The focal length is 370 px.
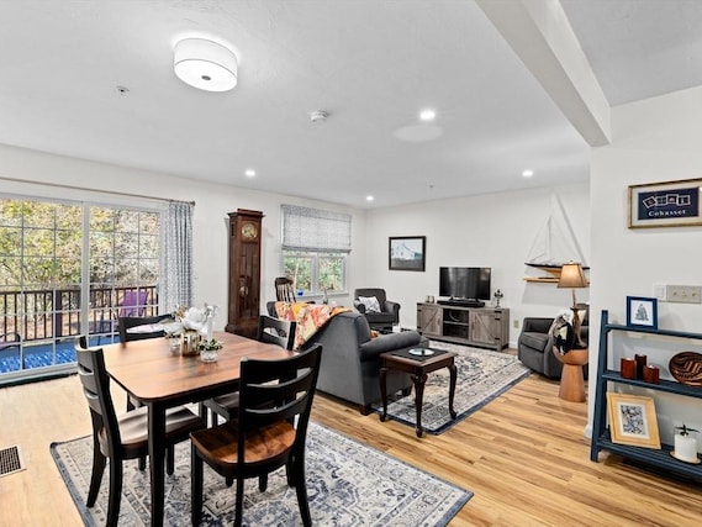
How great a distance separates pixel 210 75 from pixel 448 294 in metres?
5.57

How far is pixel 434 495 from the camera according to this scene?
223 centimetres

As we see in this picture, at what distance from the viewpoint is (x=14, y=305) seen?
423cm

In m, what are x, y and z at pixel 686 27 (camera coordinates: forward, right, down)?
(1.93, 1.72, -1.21)

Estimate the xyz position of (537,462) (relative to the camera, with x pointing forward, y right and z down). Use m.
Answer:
(2.63, 1.31, 1.40)

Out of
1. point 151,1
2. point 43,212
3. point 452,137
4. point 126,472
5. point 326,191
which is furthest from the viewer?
point 326,191

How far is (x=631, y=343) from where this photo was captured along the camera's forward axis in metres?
2.76

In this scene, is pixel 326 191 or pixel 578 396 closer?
pixel 578 396

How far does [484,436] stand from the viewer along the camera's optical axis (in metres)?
3.00

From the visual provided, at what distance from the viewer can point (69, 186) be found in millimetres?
4390

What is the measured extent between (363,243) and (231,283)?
139 inches

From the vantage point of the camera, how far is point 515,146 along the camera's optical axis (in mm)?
3919

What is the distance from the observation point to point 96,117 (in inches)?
127

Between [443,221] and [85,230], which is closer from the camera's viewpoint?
[85,230]

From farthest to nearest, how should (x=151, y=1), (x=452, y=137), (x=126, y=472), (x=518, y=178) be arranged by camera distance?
(x=518, y=178) > (x=452, y=137) > (x=126, y=472) > (x=151, y=1)

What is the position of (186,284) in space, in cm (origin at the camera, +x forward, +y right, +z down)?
(527, -234, 30)

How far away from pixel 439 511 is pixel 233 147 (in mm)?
3737

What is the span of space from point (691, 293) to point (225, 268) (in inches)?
213

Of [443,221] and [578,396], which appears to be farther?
[443,221]

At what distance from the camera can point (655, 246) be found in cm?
268

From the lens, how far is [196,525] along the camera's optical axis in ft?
6.30

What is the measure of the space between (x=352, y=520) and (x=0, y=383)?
4.28m

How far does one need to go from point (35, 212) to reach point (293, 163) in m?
3.06
